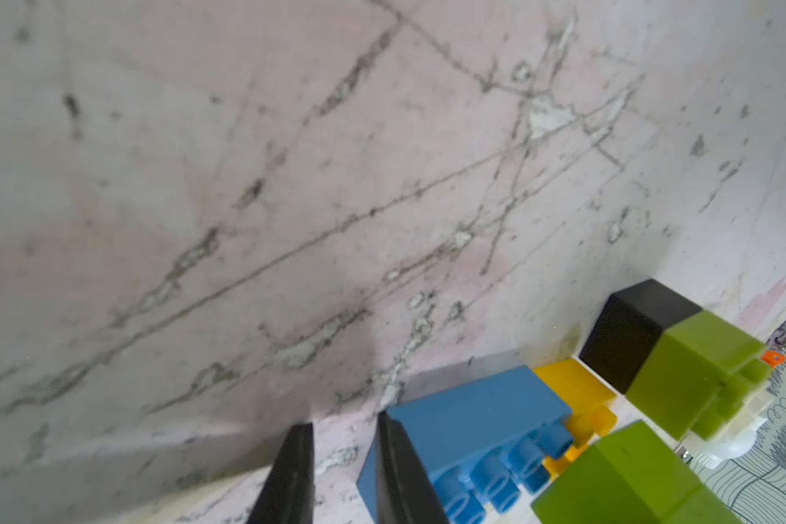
Compute the lateral displacement of the blue brick at (482, 429) from the center of the fingertips.
(A) right by 1.4 inches
(B) left by 1.4 inches
=> A
Along the tool's pointing axis, how far past the tip is the blue brick at (482, 429)?
(A) 0.4 inches
(B) 0.8 inches
=> A
